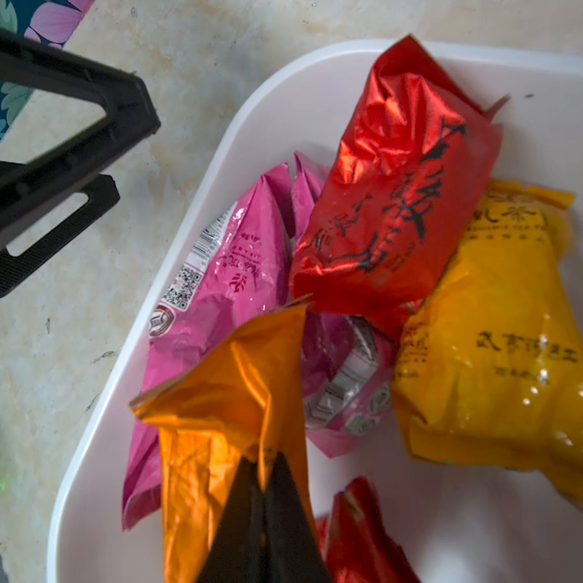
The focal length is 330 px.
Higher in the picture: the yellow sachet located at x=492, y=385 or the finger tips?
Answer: In the picture, the yellow sachet located at x=492, y=385 appears higher than the finger tips.
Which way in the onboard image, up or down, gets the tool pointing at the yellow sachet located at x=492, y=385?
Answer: Up, in the camera frame.
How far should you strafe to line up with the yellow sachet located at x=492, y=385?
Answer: Maybe 7.1 cm right.
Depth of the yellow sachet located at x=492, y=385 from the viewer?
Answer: Maybe 9.4 cm.
